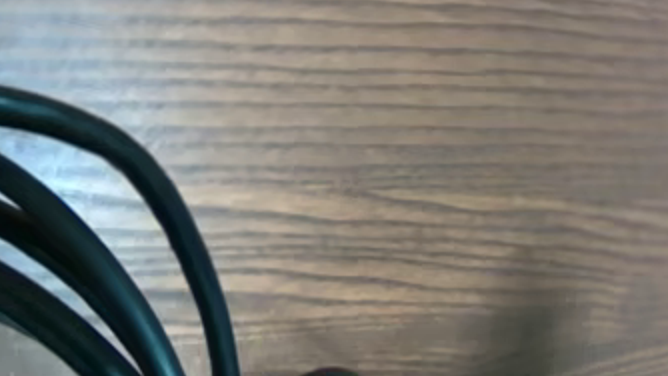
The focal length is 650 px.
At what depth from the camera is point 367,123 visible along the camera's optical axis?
27.9 cm

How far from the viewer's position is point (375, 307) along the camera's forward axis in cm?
27.3

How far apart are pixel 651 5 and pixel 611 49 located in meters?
0.047

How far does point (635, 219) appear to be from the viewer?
14.93 inches

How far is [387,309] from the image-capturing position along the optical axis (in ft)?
0.907

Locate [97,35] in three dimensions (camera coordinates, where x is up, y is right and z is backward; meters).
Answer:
(0.052, -0.080, -0.215)

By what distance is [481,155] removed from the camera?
31.5cm

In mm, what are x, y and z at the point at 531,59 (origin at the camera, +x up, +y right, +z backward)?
(61, 93, -340)

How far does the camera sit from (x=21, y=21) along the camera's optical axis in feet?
0.660

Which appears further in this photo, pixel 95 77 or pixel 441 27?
pixel 441 27

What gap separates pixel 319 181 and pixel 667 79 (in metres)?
0.245

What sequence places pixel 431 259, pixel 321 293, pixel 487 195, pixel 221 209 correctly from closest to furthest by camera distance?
pixel 221 209 < pixel 321 293 < pixel 431 259 < pixel 487 195

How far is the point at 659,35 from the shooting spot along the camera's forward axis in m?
0.402

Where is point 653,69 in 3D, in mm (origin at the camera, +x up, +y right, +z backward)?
(64, 173, -398)

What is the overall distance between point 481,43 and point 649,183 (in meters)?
0.140

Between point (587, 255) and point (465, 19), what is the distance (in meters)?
0.136

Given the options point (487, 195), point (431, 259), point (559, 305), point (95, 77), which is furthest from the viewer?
point (559, 305)

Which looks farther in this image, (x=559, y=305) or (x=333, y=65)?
(x=559, y=305)

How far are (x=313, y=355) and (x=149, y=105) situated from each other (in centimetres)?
11.4

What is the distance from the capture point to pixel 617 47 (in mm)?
380

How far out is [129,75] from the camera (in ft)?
0.724

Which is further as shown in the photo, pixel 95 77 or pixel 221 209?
pixel 221 209

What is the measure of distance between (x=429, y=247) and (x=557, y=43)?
5.24 inches
